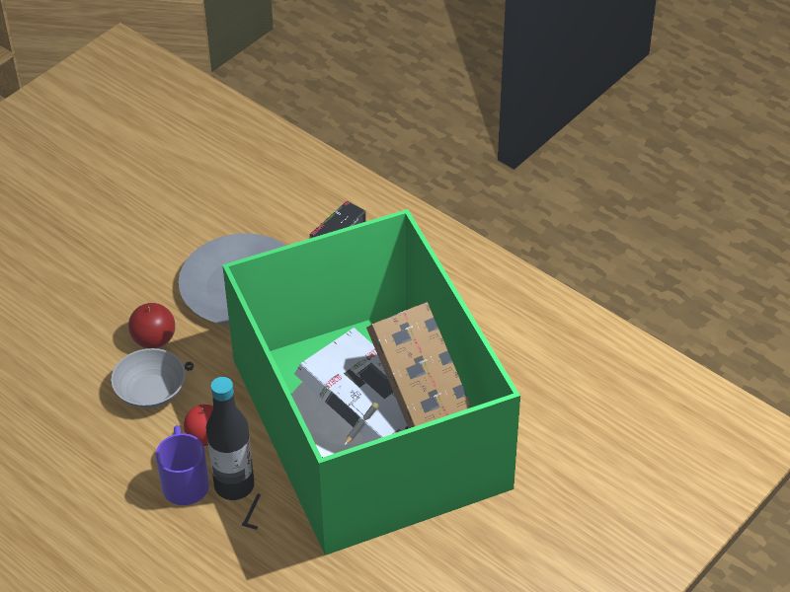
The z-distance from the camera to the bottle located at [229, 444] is 2.5 meters.
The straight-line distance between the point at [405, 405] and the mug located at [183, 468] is 0.4 meters.
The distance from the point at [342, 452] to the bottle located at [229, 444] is 0.2 meters.
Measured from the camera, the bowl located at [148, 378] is 2.7 meters away.
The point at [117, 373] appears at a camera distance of 2.7 meters.
